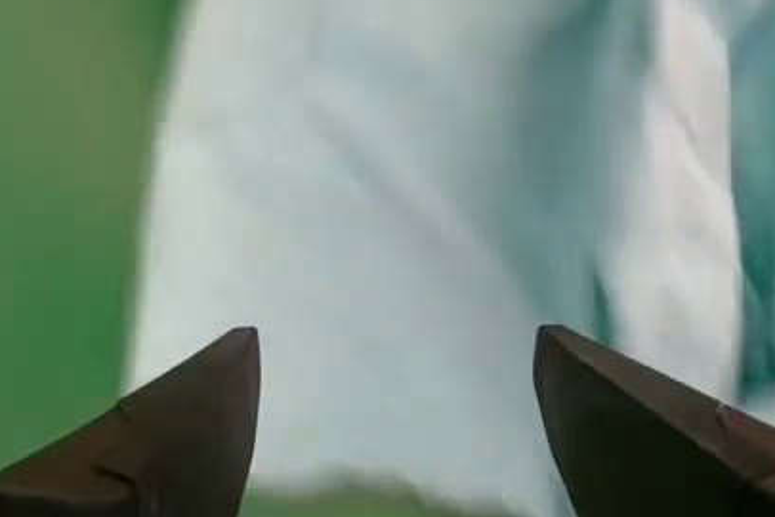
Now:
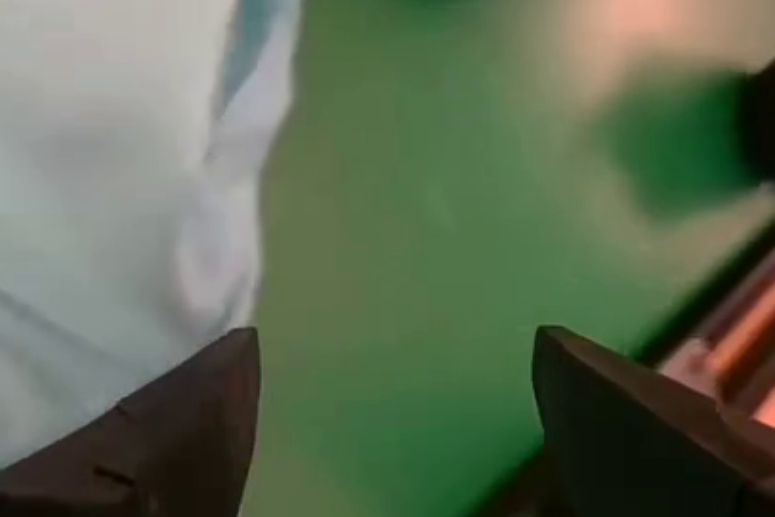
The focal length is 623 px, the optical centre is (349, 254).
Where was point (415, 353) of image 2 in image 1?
hidden
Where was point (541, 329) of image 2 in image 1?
on the gripper
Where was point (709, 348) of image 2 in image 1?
out of view
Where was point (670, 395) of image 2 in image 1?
on the gripper
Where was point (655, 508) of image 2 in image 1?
on the gripper
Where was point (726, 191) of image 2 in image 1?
out of view
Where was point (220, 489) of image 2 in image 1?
on the gripper
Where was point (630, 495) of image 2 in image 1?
on the gripper
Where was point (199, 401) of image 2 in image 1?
on the gripper
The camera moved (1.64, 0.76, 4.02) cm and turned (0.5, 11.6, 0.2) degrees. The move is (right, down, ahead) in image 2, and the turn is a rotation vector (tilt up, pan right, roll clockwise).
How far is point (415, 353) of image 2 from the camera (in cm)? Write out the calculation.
In image 1: hidden, so can't triangulate
Estimated depth: about 22.3 cm
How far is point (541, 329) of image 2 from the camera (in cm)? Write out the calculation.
In image 1: it moves with the camera, so can't triangulate
Estimated depth: about 11.6 cm
